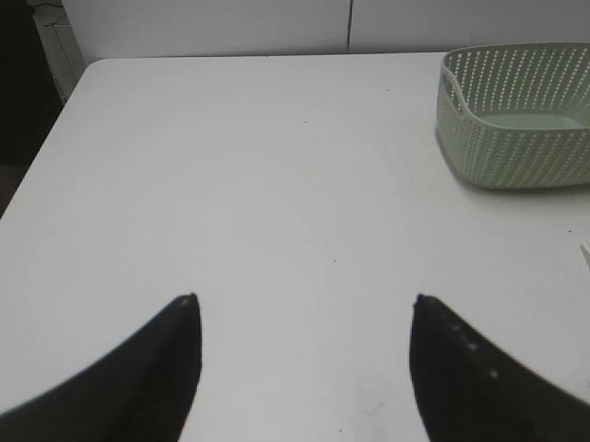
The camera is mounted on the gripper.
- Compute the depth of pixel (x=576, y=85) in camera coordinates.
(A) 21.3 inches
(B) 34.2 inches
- A
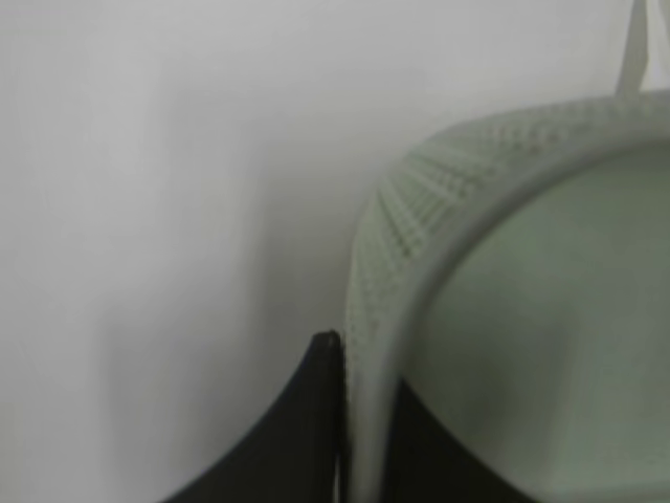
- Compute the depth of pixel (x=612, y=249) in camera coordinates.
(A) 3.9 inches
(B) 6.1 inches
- B
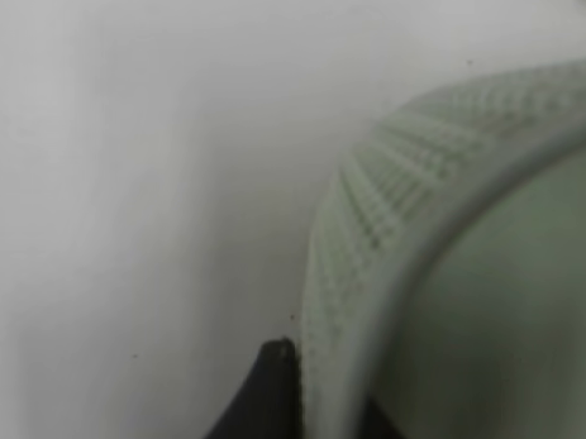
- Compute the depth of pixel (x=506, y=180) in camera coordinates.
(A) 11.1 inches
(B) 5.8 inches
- B
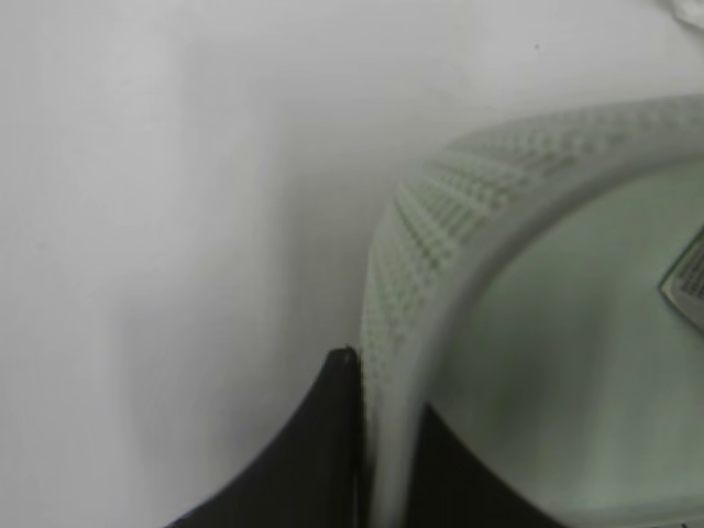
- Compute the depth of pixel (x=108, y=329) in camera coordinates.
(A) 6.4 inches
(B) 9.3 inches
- A
